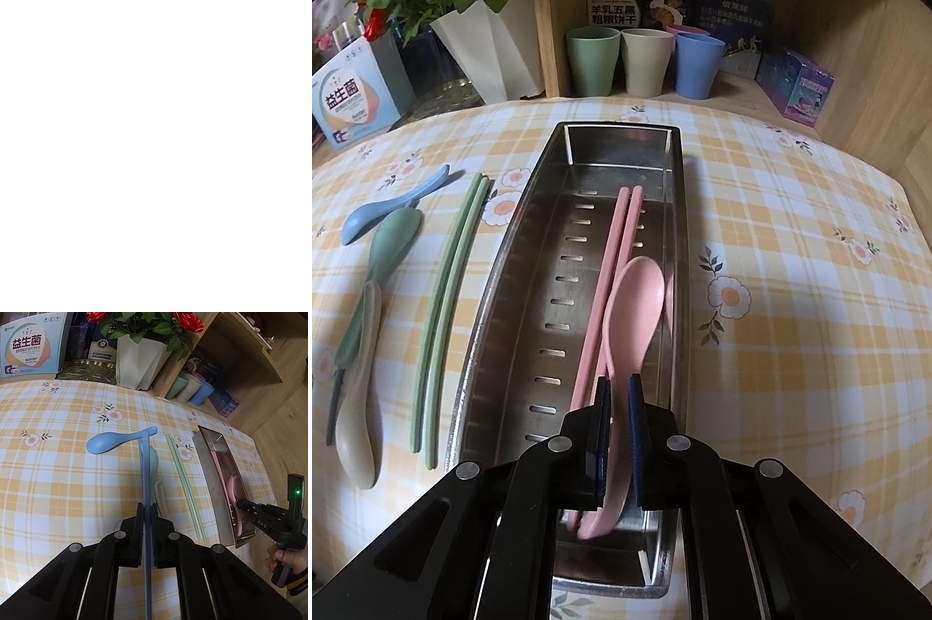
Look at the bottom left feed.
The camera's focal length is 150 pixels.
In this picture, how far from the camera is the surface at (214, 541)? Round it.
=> About 23cm from the camera.
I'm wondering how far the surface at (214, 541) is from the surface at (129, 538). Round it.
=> Just about 23cm.
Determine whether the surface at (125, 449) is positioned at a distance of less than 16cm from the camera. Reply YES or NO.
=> NO
